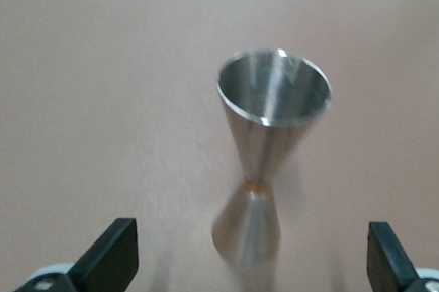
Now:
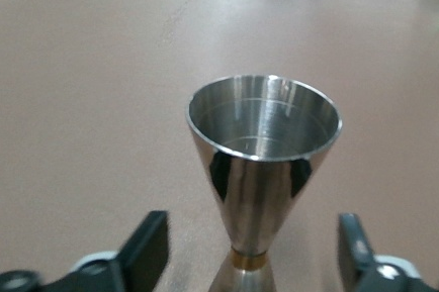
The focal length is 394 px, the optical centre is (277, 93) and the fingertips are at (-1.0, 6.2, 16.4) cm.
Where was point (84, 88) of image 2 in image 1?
[97, 32]
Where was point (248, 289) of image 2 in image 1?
[255, 207]
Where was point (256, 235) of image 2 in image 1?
[263, 170]
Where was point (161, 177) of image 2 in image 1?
[178, 117]
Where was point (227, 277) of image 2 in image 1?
[239, 198]
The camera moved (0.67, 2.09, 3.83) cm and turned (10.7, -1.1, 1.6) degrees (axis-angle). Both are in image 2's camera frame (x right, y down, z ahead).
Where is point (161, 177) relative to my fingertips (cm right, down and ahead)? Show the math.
Same point in image 1: (178, 117)
Lens distortion: small
Without the rotation = (178, 117) rotated by (-10.7, 1.1, -1.6) degrees = (185, 195)
Shift in x = 185 - 161 = 24 px
Pixels from centre = 185 - 277 = -92 px
Depth = (focal length * move right - pixels from centre * move ahead) / shift = (394 * 0.67 - (-92) * 3.83) / 24 = (263.98 - (-352.36)) / 24 = 616.34 / 24 = 25.7 cm
Right of the camera = (x - centre x) * depth / focal length = (161 - 277) * 25.7 / 394 = -7.6 cm
Down from the camera = (y - centre y) * depth / focal length = (177 - 93) * 25.7 / 394 = 5.5 cm
Offset = (right, down, depth) - fingertips = (-7.6, 5.5, 25.7) - (-1.0, 6.2, 16.4) = (-6.6, -0.7, 9.3) cm
If I closed now, would that point be between the fingertips? no
